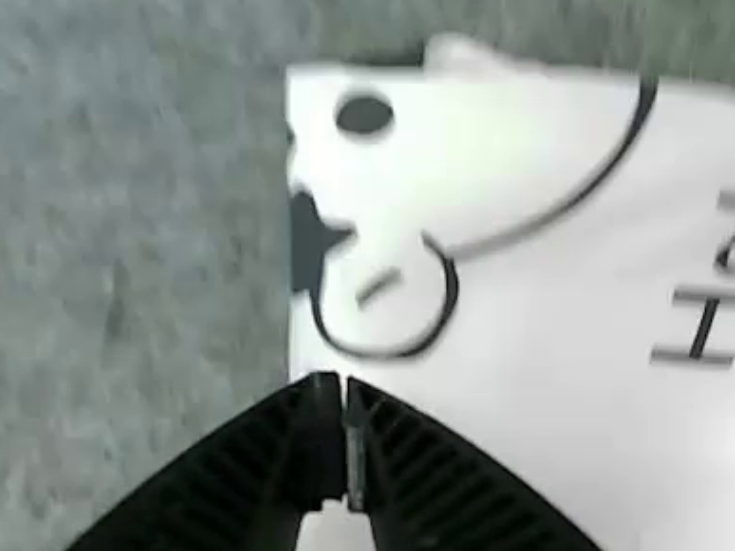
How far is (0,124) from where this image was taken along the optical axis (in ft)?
0.572

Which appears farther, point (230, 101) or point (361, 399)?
point (230, 101)

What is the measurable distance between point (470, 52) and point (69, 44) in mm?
83

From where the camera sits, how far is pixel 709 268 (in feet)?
0.590

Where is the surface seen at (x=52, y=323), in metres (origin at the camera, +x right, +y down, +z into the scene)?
(-0.062, 0.010, 0.173)

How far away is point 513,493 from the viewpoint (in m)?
0.102

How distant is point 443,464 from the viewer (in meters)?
0.109

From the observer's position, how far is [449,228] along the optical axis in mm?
175

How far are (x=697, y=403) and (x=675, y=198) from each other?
0.141 ft

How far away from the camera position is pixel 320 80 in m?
0.182

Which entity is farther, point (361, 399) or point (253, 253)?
point (253, 253)

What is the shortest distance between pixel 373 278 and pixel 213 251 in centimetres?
3.4

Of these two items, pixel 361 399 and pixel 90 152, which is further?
pixel 90 152

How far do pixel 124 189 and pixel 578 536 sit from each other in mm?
121

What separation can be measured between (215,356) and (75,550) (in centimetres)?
8.6

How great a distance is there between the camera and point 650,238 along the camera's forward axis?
0.179m

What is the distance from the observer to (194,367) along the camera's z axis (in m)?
0.177

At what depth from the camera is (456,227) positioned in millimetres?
175

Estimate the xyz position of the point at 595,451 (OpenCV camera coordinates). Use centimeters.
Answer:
(4.7, 3.6, 17.9)

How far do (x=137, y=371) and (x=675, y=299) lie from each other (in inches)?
4.39

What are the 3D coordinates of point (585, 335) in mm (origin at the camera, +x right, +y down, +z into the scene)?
(45, 12, 178)
